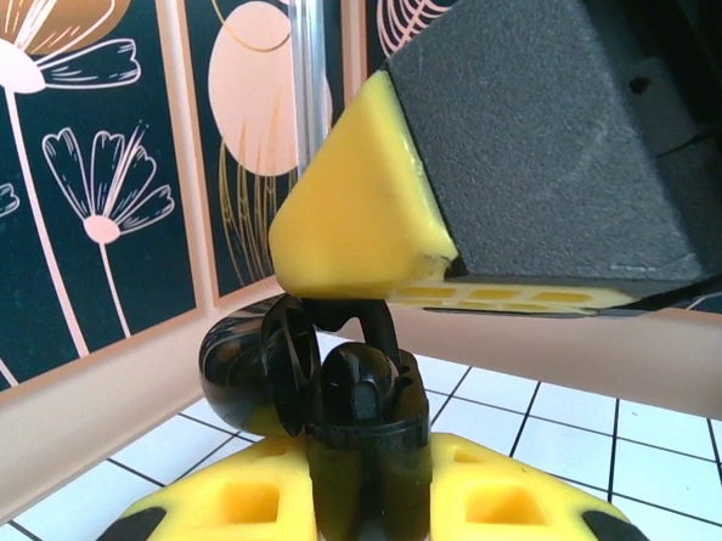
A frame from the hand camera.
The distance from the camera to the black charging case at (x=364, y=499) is 7.0 cm.
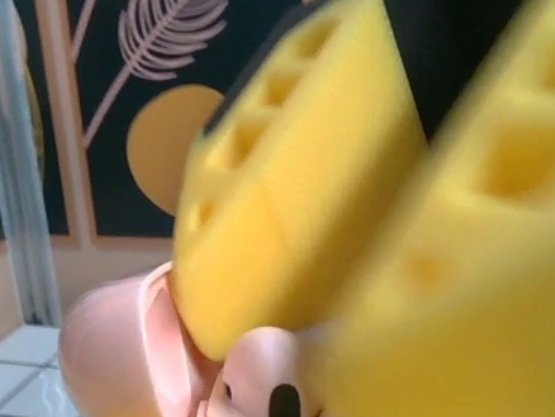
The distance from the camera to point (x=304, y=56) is 10.7 cm.
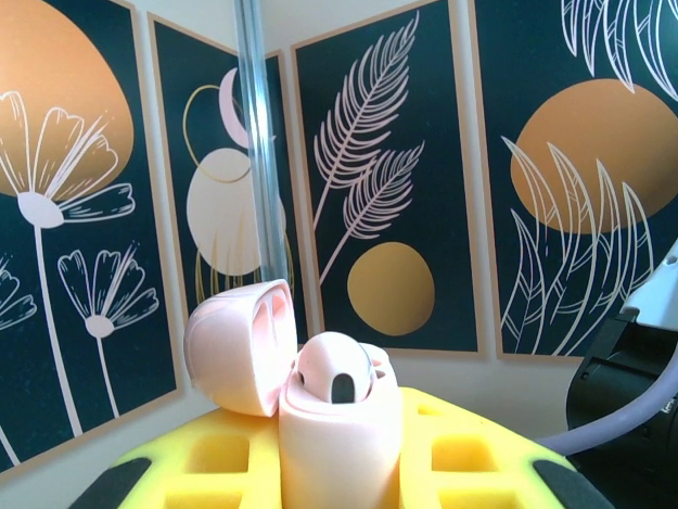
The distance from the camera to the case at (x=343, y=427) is 6.1 cm.
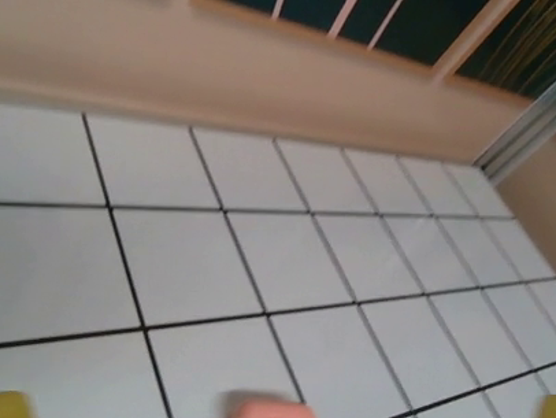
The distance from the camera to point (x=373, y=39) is 56.1 cm.
